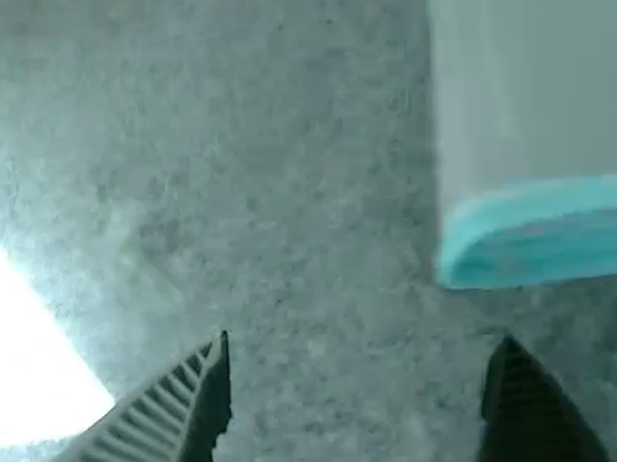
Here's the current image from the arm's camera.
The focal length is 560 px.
### Estimate, in the real 3D scene, the distance from point (465, 432) to point (392, 267).
Roughly 7.3 centimetres in a straight line.

### Between point (277, 460) and point (40, 182), how far is it?
Around 17.6 centimetres, point to point.

### Find which of point (244, 47) and point (465, 432) lies farther from the camera.
Point (244, 47) is further away.

### camera to point (40, 182) distance pls
It's 27.6 centimetres away.

### Guess how far point (277, 460) is from the lens.
It's roughly 23.9 centimetres from the lens.

### Please tell me the depth of point (317, 94) as seen from the camera.
27.1 centimetres, roughly.

### How far does the camera sit from point (392, 267)?
The camera is 24.3 centimetres from point (392, 267).

